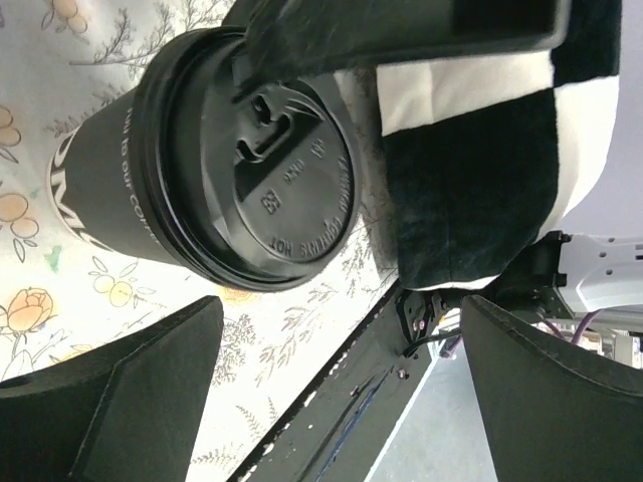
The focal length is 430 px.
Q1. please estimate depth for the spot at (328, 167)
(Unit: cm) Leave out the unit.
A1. 16.0

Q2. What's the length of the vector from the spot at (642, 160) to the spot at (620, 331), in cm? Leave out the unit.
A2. 32.2

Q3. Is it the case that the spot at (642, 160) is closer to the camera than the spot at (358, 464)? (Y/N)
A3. N

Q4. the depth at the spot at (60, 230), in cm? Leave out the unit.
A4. 20.2

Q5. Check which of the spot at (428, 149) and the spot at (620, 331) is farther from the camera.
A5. spot at (620, 331)

